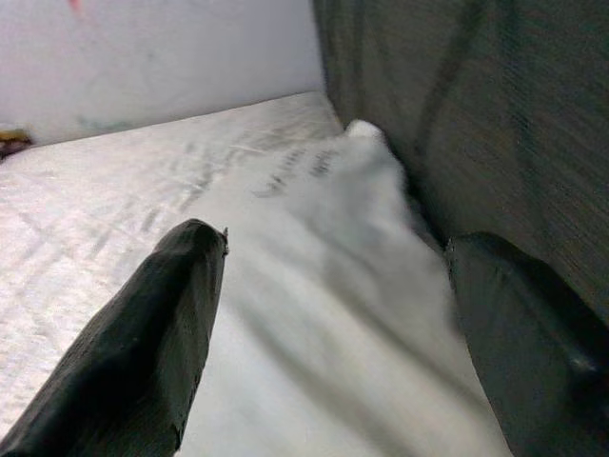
Operator: ok so point column 372, row 337 and point column 268, row 212, which one is further away from the camera in this shot
Robot: point column 268, row 212
Operator: Range to point column 458, row 244? A rough figure will do. Don't use digits.
Robot: ten centimetres
Operator: Checking: how far is point column 501, row 386 from point column 316, row 15? A rough figure will do. Don't use digits.
Robot: one hundred eighteen centimetres
Operator: I'd like the distance from the camera to point column 327, row 287. A rough figure will do. Don't use digits.
Robot: twenty-five centimetres
Operator: Tell me how much more distant point column 316, row 15 is than point column 390, row 314. A rough figure will do. Don't use digits.
Robot: eighty-six centimetres
Operator: From where this photo was taken, how far away is point column 501, row 386? A rough figure will do. Don't use digits.
Robot: eight centimetres
Operator: Point column 458, row 244 from point column 372, row 337, distance? A rough figure will do. Don't use digits.
Robot: twelve centimetres
